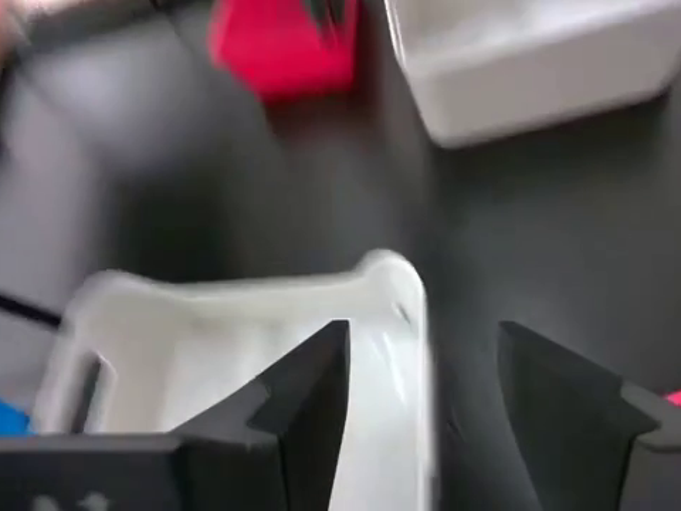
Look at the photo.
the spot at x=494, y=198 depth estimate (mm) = 307
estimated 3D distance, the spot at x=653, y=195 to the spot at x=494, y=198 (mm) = 98
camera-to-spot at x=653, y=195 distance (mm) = 272
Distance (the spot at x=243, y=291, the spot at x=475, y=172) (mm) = 180
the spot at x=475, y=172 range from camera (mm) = 319
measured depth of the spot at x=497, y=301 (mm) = 276
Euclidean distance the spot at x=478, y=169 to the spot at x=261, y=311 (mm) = 181
